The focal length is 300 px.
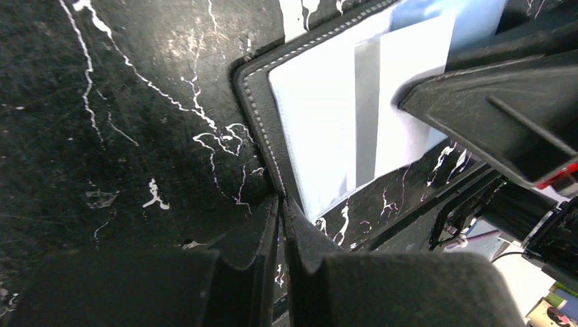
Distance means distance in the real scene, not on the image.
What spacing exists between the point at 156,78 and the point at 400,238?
0.917 feet

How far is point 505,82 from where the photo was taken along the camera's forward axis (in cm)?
12.1

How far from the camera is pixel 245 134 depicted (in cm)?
12.0

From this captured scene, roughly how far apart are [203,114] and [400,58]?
9.3cm

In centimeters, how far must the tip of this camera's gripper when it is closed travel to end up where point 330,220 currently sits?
5.9

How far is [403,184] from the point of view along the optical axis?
22.9 centimetres

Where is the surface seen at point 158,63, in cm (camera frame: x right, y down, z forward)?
(-3.8, -3.1, 8.8)

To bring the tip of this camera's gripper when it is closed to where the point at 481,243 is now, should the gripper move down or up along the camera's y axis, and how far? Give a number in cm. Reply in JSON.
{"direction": "down", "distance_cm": 12.4}

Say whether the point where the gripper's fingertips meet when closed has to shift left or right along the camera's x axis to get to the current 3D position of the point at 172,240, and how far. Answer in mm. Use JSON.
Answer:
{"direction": "left", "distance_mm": 46}

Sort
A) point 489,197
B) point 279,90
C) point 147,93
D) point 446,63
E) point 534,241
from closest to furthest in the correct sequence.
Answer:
1. point 147,93
2. point 279,90
3. point 446,63
4. point 534,241
5. point 489,197

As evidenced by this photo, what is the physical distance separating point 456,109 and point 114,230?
151 mm

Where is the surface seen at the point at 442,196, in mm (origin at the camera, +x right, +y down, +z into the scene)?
(160, 30, 295)

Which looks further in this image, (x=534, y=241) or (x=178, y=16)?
(x=534, y=241)

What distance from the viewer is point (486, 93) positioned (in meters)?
0.125

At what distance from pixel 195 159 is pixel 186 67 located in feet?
0.114

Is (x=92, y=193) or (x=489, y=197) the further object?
(x=489, y=197)

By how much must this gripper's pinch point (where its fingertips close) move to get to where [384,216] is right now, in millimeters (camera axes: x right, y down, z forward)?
(85, 23, 92)

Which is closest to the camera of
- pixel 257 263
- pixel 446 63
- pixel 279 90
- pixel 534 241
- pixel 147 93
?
pixel 257 263

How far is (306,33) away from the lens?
11.1cm

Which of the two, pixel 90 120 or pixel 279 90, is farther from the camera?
pixel 279 90

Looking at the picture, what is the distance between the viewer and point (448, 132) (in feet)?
0.455

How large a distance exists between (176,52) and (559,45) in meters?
0.167

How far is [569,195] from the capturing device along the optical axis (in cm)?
14.6

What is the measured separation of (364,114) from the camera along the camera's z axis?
144 millimetres

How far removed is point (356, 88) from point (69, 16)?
4.11 inches

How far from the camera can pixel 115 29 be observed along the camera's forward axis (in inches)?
3.07

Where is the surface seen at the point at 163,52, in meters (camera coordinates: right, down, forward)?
(-0.036, -0.034, 0.087)
